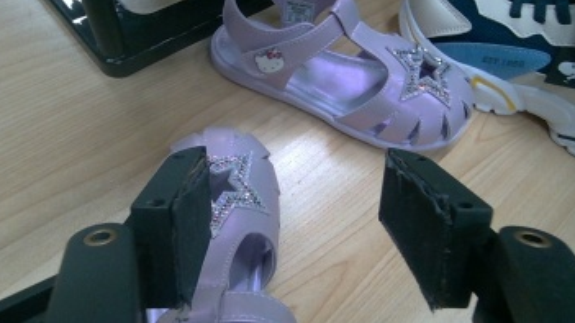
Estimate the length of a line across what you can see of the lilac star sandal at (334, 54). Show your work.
Real size ≈ 16.2 cm
Edges: (224, 3), (468, 117)
Apparent size = √((468 − 224)² + (117 − 3)²) = 269 px
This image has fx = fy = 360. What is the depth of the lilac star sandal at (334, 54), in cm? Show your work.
Distance = focal length × real size / apparent size = 360 × 16.2 / 269 = 21.7 cm
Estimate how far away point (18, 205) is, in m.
0.19
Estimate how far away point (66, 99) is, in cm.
21.9
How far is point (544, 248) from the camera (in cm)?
6.9
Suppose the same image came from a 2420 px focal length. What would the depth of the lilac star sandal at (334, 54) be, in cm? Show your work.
Distance = focal length × real size / apparent size = 2420 × 16.2 / 269 = 145.7 cm
